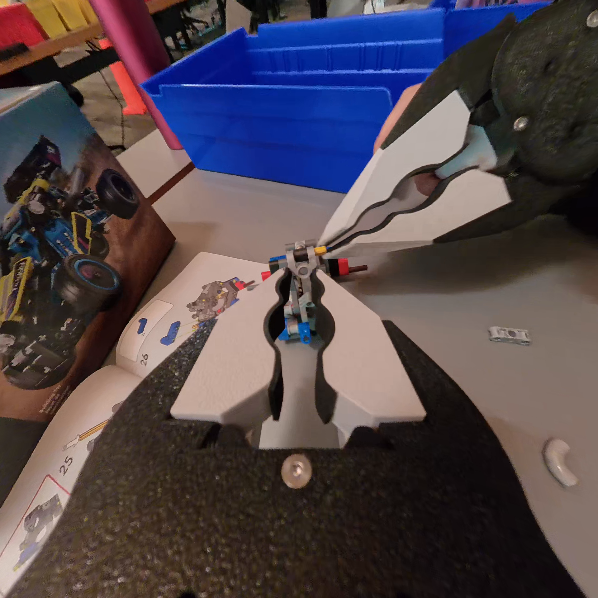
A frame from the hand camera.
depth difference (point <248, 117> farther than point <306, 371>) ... 7 cm
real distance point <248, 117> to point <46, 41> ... 150 cm
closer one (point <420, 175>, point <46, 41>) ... point <420, 175>
